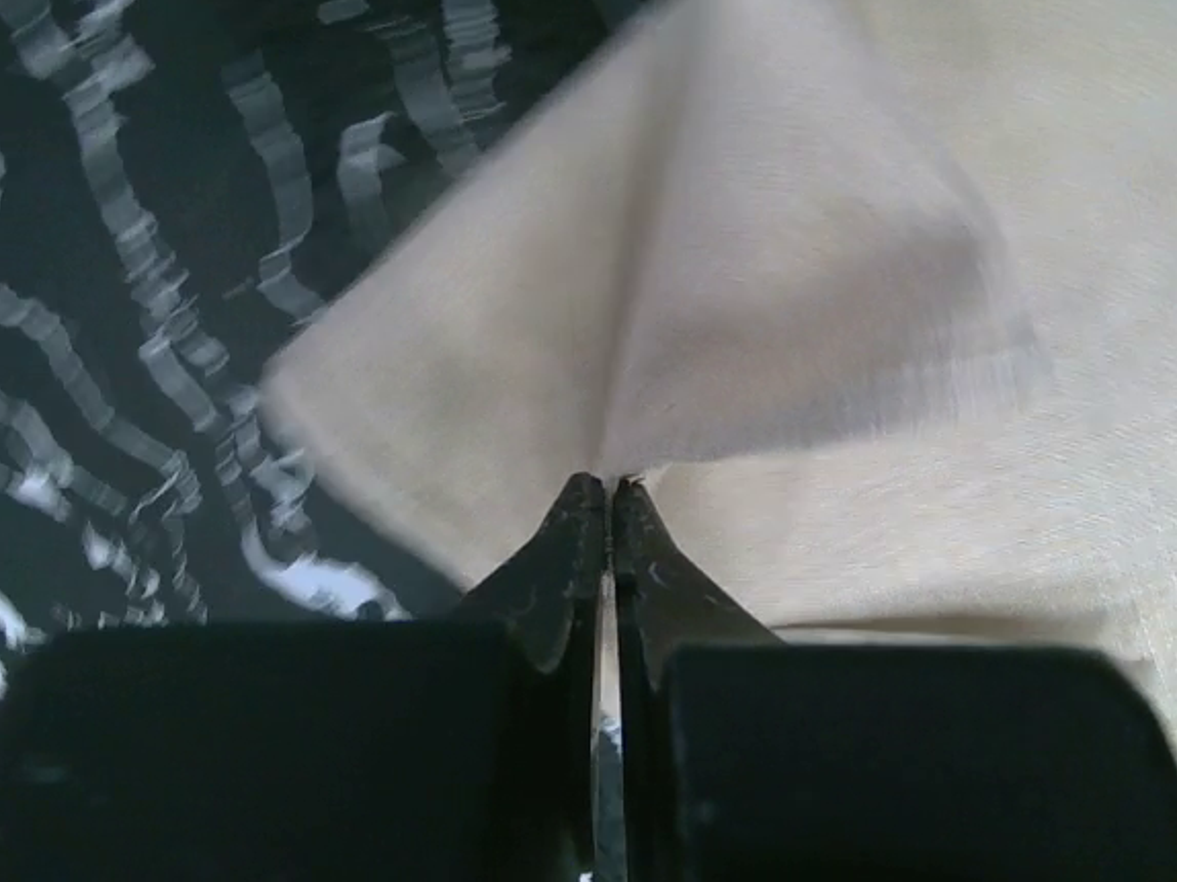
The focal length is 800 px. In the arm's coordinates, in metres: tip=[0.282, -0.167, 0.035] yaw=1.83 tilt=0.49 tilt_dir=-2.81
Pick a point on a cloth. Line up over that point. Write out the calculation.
Cloth: pixel (735, 175)
Where the gripper would land: (621, 452)
Offset right in the picture ≈ 0.020 m
Offset up in the picture ≈ 0.057 m
Picture right, in the arm's axes = (cos(yaw), sin(yaw)) = (cos(1.83), sin(1.83)) = (-0.256, 0.967)
Picture up, in the arm's axes = (-sin(yaw), cos(yaw)) = (-0.967, -0.256)
Move = offset right × picture right + offset up × picture up = 0.020 × (-0.256, 0.967) + 0.057 × (-0.967, -0.256) = (-0.060, 0.005) m
Goal = tip + move = (0.282, -0.167) + (-0.060, 0.005) = (0.222, -0.162) m
Length of the move = √((-0.060)² + 0.005²) = 0.060 m
Lined up already (within 0.02 m)? 0.060 ≥ 0.02, so no
